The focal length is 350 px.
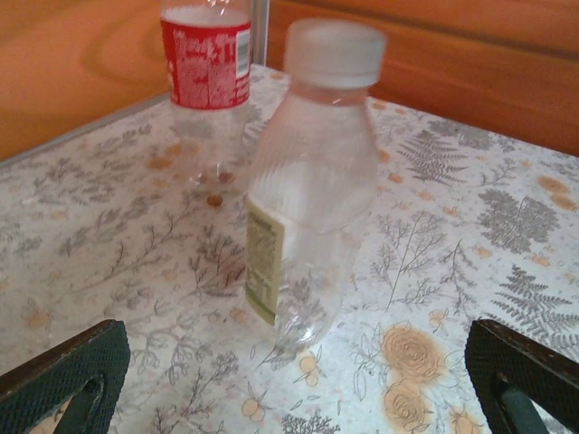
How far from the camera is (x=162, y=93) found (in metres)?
0.56

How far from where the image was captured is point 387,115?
1.929 ft

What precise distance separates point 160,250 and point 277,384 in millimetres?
154

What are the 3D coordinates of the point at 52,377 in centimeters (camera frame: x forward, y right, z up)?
(6.6, -4.5, -3.1)

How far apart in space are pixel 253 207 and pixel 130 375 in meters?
0.14

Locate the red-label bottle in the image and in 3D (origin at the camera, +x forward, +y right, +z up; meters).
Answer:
[207,72], at (0.269, -0.063, 0.110)

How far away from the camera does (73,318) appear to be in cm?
25.0

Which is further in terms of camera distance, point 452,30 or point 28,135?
point 452,30

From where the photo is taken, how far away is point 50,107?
0.45 m

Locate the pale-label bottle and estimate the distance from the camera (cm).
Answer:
(312, 199), 17.0 cm

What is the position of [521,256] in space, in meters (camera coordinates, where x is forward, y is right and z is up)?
(0.351, 0.232, -0.040)

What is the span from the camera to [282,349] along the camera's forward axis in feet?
0.82

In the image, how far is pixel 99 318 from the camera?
0.826ft

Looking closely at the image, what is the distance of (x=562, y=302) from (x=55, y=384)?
1.237 ft

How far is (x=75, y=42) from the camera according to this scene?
17.53 inches

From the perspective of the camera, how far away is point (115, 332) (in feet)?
0.29

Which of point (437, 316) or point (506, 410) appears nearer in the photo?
point (506, 410)

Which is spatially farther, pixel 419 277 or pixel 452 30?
pixel 452 30
